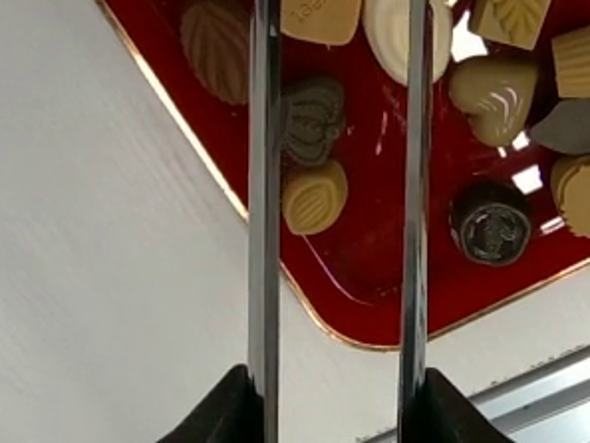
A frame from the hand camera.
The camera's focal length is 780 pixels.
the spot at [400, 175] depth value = 26.6 centimeters
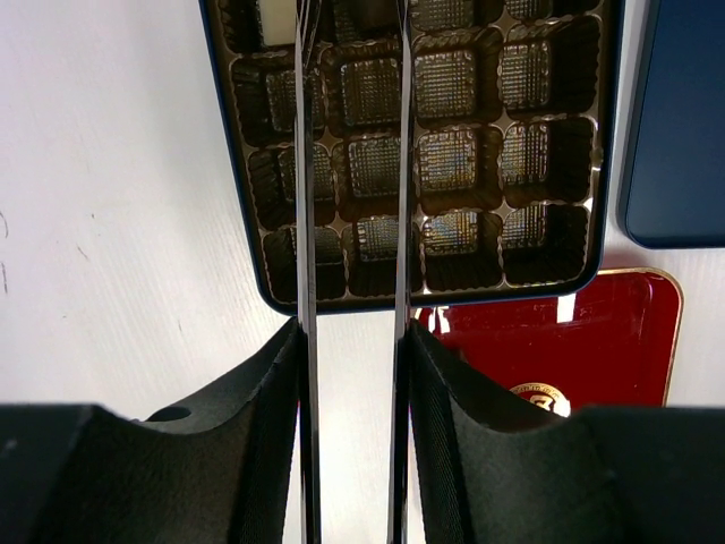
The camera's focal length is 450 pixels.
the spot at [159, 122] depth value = 26.7 centimeters
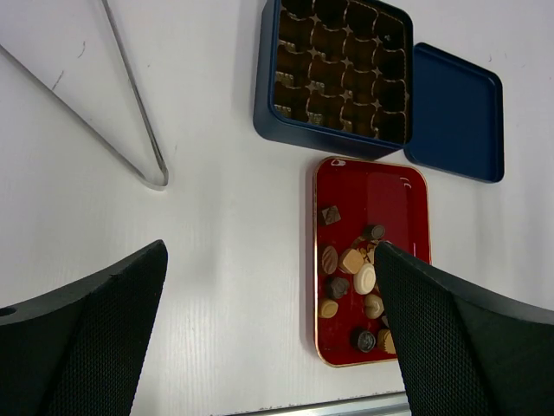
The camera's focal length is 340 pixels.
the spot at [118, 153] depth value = 33.7 centimeters
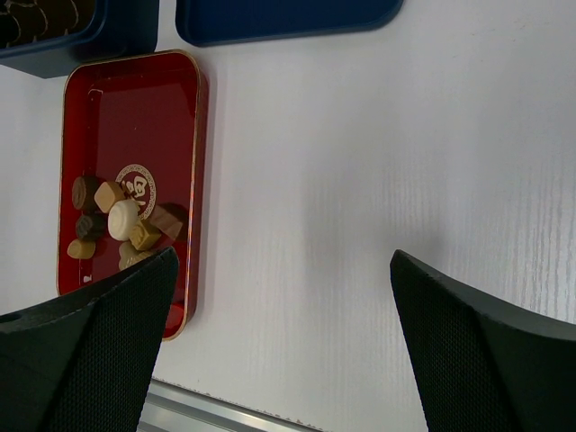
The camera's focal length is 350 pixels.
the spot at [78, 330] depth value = 8.0 centimeters
